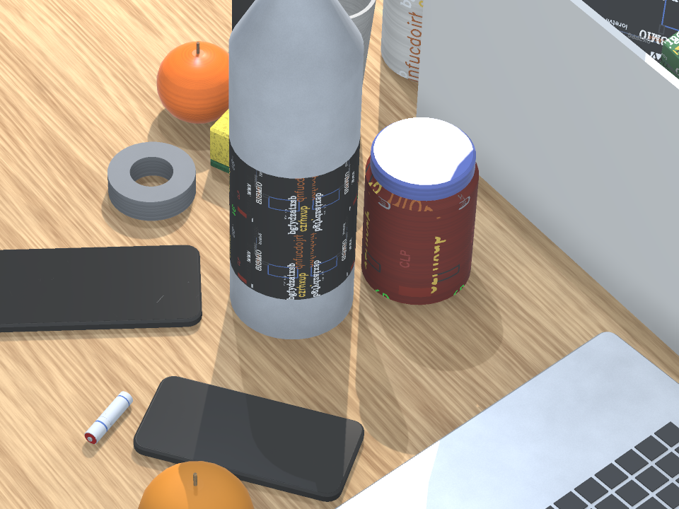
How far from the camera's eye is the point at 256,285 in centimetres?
180.6

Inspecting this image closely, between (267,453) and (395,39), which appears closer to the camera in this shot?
(267,453)

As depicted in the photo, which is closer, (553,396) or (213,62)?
(553,396)

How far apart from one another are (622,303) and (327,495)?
0.921 feet

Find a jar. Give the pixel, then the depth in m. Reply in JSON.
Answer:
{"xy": [419, 211], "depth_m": 1.787}

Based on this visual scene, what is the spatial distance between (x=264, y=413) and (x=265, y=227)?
127 mm

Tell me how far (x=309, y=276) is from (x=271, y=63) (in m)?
0.19

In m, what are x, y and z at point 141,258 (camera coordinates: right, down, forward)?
(-0.142, 0.003, 1.875)

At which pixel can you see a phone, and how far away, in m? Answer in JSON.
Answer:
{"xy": [250, 437], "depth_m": 1.757}

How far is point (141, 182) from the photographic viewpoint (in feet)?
6.37

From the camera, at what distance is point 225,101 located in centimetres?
196.1

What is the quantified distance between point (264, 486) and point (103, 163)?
1.102 ft

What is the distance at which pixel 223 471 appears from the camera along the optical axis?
166.5cm

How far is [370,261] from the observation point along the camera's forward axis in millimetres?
1849

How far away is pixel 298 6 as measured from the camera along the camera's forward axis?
165.3 cm

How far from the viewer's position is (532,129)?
1.87 meters

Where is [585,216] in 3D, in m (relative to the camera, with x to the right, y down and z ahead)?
(0.175, -0.027, 1.857)

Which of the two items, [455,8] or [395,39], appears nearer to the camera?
[455,8]

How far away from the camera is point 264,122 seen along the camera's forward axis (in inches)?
66.74
